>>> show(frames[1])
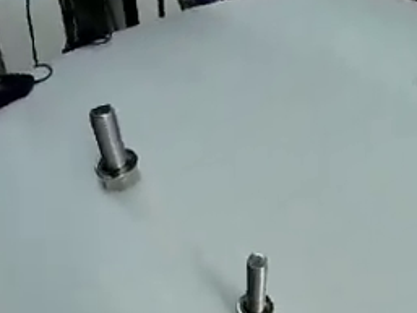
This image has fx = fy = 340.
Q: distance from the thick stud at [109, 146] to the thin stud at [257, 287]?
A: about 16 centimeters
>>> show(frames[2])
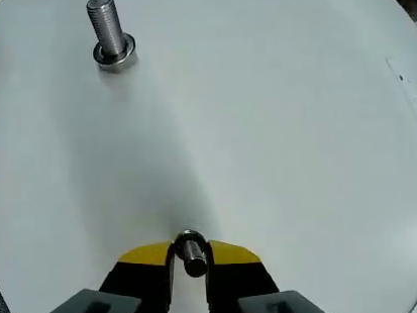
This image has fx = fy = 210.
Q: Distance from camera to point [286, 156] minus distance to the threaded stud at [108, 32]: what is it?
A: about 4 centimeters
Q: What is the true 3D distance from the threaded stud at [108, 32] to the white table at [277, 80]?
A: about 15 centimeters
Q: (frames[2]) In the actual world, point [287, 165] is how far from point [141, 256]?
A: about 13 centimeters
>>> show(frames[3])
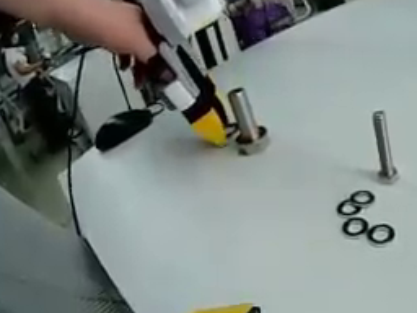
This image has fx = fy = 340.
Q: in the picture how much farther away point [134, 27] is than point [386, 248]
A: about 15 centimeters
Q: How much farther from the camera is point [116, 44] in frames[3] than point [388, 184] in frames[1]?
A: 8 centimeters
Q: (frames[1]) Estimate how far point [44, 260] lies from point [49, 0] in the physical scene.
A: about 212 centimeters
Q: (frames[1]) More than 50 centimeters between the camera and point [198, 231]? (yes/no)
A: no
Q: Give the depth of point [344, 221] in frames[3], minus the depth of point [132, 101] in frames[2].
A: 8 centimeters
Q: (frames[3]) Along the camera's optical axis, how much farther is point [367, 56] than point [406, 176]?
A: about 25 centimeters
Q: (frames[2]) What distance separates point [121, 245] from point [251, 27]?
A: about 24 centimeters
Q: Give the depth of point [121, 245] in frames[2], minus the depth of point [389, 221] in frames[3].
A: -8 centimeters
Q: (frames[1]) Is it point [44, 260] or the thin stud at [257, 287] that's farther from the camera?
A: point [44, 260]
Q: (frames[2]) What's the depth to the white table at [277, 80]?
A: about 18 centimeters
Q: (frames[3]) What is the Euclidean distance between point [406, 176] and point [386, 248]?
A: about 8 centimeters
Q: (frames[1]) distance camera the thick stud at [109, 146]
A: about 26 centimeters
